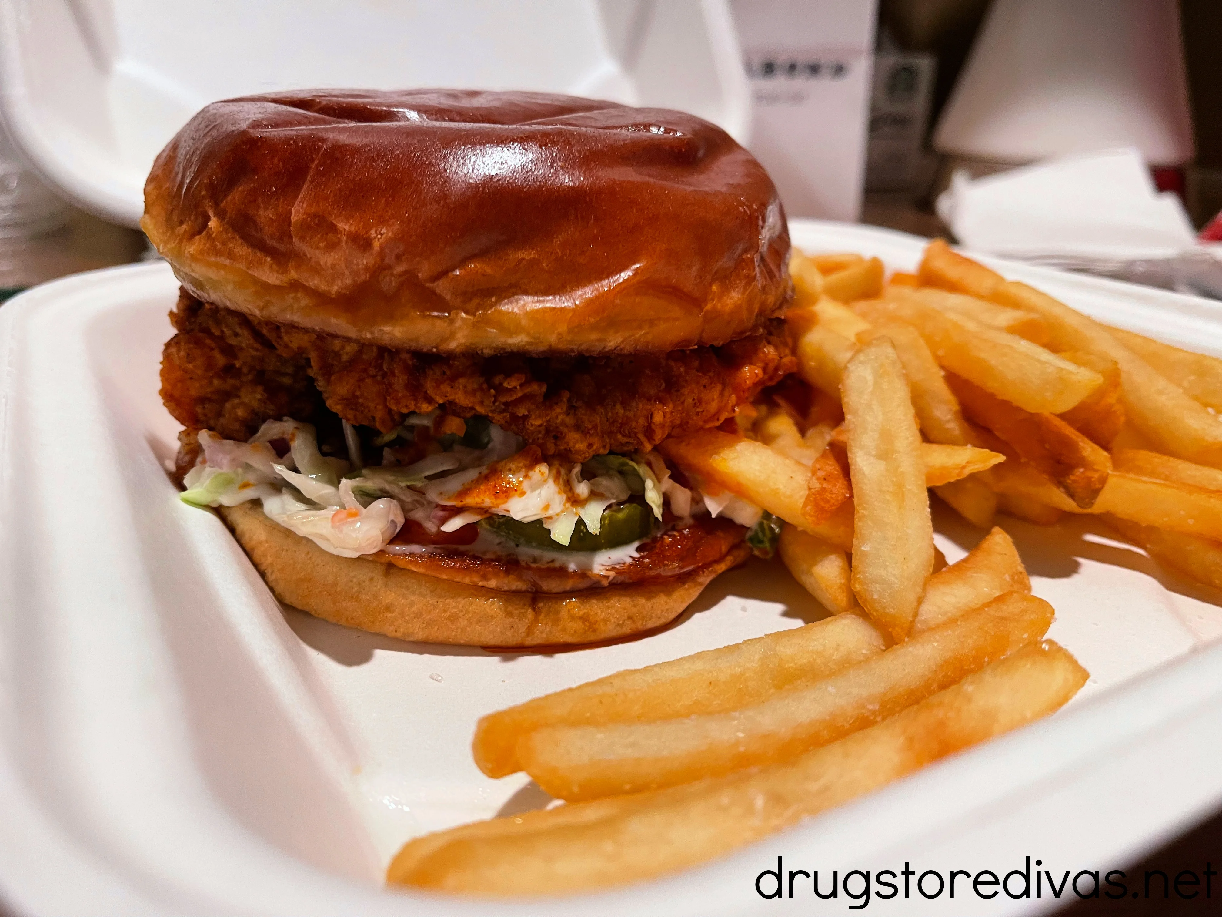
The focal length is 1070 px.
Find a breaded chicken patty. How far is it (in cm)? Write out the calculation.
Pixel: (465, 385)
Edge pixels: (161, 371), (777, 380)
Span in pixels = √((777 − 161)² + (380 − 371)²) = 616 px
Physical span ≈ 10.8 cm
Distance = focal length × physical span / span in pixels = 1070 × 10.8 / 616 = 18.8 cm
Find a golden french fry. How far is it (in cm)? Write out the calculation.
Pixel: (738, 797)
Edge pixels: (391, 881), (1085, 680)
Span in pixels = √((1085 − 391)² + (881 − 680)²) = 723 px
Physical span ≈ 8.3 cm
Distance = focal length × physical span / span in pixels = 1070 × 8.3 / 723 = 12.3 cm
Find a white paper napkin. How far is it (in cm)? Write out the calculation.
Pixel: (1068, 212)
Edge pixels: (939, 207), (1186, 214)
Span in pixels = √((1186 − 939)² + (214 − 207)²) = 247 px
Physical span ≈ 9.8 cm
Distance = focal length × physical span / span in pixels = 1070 × 9.8 / 247 = 42.5 cm
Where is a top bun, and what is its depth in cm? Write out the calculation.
Pixel: (474, 221)
Edge pixels: (147, 197), (787, 246)
Span in pixels = √((787 − 147)² + (246 − 197)²) = 642 px
Physical span ≈ 10.2 cm
Distance = focal length × physical span / span in pixels = 1070 × 10.2 / 642 = 17.0 cm
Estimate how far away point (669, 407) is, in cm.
18.8
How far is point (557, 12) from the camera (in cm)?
45.5
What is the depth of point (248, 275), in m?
0.172
